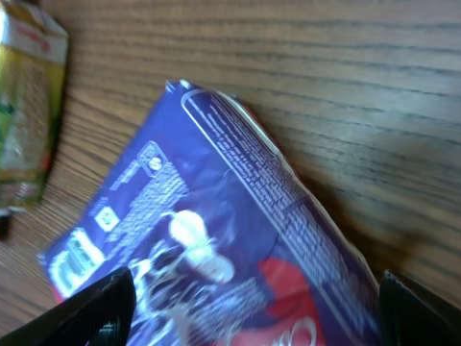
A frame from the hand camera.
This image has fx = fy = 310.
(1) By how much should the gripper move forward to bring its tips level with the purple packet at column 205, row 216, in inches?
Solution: The purple packet at column 205, row 216 is 0.8 in ahead.
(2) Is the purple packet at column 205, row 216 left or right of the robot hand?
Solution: That's left.
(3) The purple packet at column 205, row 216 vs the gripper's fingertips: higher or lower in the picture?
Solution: The purple packet at column 205, row 216 is higher in the picture.
